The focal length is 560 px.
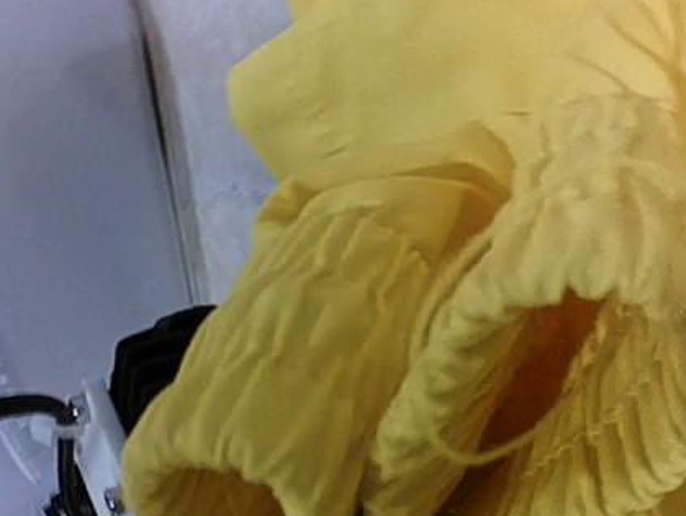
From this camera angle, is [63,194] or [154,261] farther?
[154,261]

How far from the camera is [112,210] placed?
0.279 meters

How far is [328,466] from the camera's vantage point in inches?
3.01

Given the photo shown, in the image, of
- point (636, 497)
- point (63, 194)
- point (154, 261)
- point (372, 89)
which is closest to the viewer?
point (636, 497)

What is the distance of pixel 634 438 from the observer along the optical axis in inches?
2.69

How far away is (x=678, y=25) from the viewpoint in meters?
0.091

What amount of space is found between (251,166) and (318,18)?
0.104 metres

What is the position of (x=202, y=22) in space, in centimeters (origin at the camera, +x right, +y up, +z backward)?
(-5.9, 10.5, -22.7)

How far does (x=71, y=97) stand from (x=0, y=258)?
0.084 meters

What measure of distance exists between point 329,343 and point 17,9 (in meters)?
0.237

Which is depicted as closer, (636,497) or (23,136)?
(636,497)

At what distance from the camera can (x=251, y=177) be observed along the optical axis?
24.5 cm

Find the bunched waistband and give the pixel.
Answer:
[534,354]

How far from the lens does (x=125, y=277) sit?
0.300m

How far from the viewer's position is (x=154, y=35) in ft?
0.865

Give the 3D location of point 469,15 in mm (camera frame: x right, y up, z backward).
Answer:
(31, 58, -123)

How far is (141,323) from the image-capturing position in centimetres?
32.2

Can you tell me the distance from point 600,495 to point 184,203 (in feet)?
0.929
